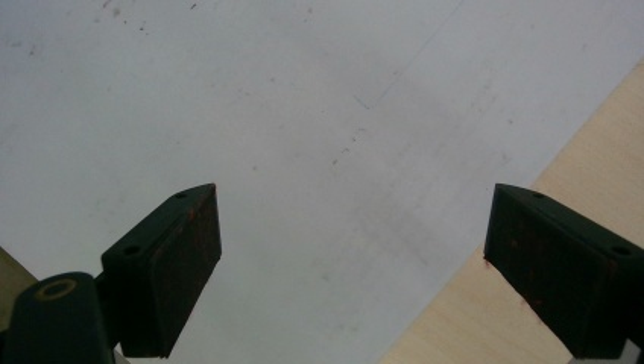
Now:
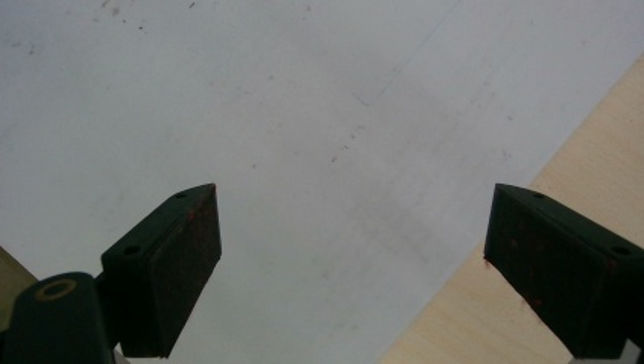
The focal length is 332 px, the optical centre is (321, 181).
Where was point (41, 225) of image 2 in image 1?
[42, 226]
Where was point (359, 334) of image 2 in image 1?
[359, 336]
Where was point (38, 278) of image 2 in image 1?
[38, 278]
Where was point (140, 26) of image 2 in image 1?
[141, 27]
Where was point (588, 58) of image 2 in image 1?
[588, 62]
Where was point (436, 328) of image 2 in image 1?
[435, 330]
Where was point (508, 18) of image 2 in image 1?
[509, 22]
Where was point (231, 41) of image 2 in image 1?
[232, 43]
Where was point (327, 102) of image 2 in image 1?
[328, 104]
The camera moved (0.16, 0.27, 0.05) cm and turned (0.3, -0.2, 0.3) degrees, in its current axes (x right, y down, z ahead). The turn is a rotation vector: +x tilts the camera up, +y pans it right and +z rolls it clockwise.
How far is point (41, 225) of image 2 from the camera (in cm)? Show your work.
In image 1: (42, 226)
Lens distortion: small
With the camera's turn undone = (42, 226) rotated by (-0.3, 0.2, -0.3) degrees = (44, 229)
Parallax in y = 229 − 225 = 4 px, too small to triangulate
Estimated depth ≈ 24.5 cm
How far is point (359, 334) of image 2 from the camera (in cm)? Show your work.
In image 1: (359, 336)
Lens distortion: small
With the camera's turn undone = (359, 336) rotated by (-0.3, 0.2, -0.3) degrees = (361, 338)
Parallax in y = 338 − 334 = 4 px, too small to triangulate
Estimated depth ≈ 23.5 cm
